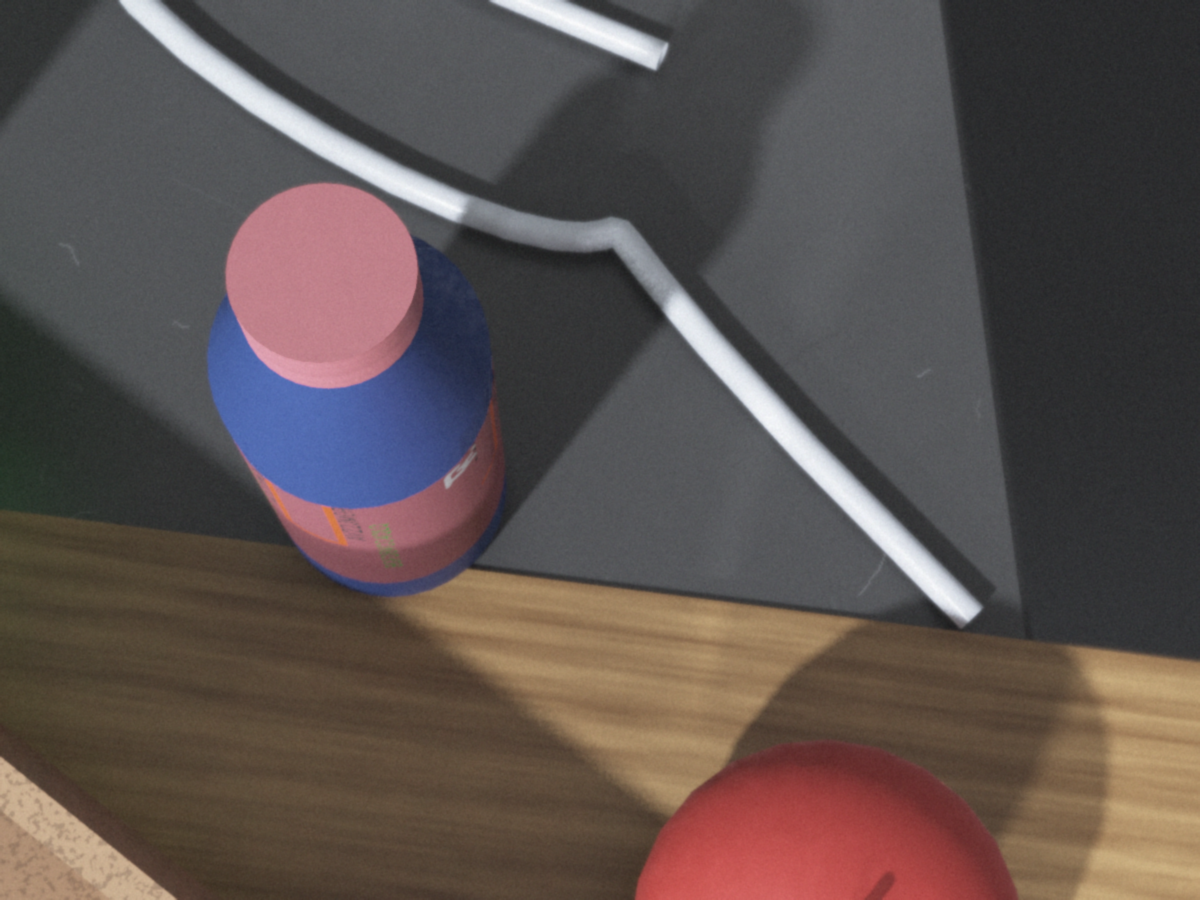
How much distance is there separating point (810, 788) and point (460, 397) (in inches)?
3.79

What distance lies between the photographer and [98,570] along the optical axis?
0.44 m

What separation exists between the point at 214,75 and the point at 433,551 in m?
0.13

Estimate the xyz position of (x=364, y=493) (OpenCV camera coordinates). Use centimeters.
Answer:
(-4.1, 0.8, 34.9)

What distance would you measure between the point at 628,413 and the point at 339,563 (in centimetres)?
7.9

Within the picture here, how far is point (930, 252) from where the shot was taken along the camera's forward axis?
461 mm

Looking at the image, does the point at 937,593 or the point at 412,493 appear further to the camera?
the point at 937,593

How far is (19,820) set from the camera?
0.35 meters

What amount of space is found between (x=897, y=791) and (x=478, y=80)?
0.656 feet

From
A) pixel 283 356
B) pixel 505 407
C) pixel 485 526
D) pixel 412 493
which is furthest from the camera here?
pixel 505 407

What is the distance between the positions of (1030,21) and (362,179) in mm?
816

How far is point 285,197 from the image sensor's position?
317 mm

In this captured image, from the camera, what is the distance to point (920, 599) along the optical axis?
0.44 meters

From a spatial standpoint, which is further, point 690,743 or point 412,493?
point 690,743

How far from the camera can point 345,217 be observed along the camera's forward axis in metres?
0.32

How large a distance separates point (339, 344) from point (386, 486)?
0.04 metres

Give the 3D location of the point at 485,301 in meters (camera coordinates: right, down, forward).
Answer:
(-0.026, -0.034, 0.456)

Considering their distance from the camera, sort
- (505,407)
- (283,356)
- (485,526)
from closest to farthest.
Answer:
(283,356)
(485,526)
(505,407)

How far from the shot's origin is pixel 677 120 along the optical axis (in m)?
0.47

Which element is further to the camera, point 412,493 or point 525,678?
point 525,678

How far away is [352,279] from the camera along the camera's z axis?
0.31 metres

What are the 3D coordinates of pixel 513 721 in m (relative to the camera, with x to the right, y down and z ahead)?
(-0.018, 0.058, 0.428)

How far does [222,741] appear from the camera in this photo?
0.43 meters
